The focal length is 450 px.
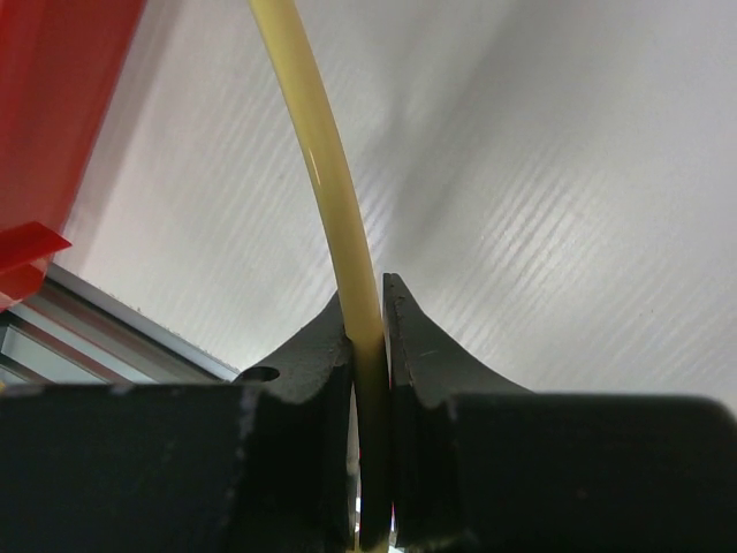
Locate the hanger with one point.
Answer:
(331, 173)

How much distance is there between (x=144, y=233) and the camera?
21.5cm

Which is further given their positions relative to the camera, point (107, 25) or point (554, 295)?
point (554, 295)

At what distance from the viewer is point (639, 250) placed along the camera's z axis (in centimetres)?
19.0

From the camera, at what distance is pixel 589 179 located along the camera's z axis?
0.609ft

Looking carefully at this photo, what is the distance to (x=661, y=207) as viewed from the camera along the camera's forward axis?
0.607ft

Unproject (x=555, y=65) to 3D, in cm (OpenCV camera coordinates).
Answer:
(7.1, -7.0, 17.8)

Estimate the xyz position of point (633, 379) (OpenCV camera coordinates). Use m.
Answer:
(0.119, 0.060, 0.203)

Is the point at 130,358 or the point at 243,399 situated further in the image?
the point at 130,358

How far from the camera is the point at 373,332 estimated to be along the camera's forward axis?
0.323 ft

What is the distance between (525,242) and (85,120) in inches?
7.17

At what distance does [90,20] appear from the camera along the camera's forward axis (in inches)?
5.81

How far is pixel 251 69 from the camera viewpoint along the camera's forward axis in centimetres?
19.1

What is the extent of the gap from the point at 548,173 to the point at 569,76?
3.7 centimetres

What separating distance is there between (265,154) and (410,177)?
0.063 metres

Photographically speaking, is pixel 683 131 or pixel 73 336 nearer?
pixel 683 131

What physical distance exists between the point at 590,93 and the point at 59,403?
194mm

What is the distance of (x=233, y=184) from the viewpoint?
0.204 m
